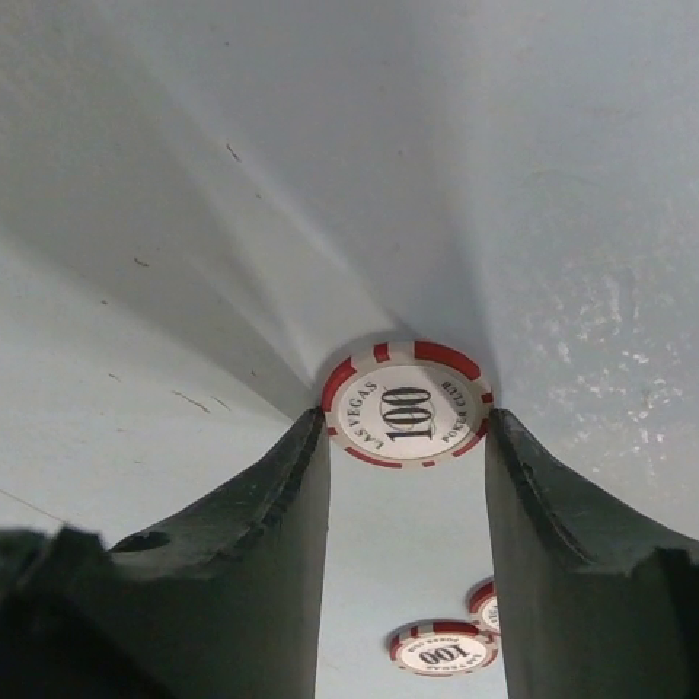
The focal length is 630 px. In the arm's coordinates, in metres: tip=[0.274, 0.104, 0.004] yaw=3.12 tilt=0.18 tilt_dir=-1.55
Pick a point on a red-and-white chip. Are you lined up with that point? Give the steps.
Red-and-white chip: at (408, 392)
Where the gripper would land: (408, 425)
Error right in the image ≈ 0.000 m
Error up in the image ≈ 0.012 m
Image right, in the arm's axes = (cos(yaw), sin(yaw)) = (cos(3.12), sin(3.12)) = (-1.000, 0.022)
Image up, in the arm's axes = (-sin(yaw), cos(yaw)) = (-0.022, -1.000)
Move = error right × image right + error up × image up = 0.000 × (-1.000, 0.022) + 0.012 × (-0.022, -1.000) = (0.000, -0.012) m
New position = tip + move = (0.274, 0.104) + (0.000, -0.012) = (0.274, 0.092) m
Length of the move = √(0.000² + (-0.012)²) = 0.012 m
Lined up (within 0.02 m)? 0.012 < 0.02, so yes
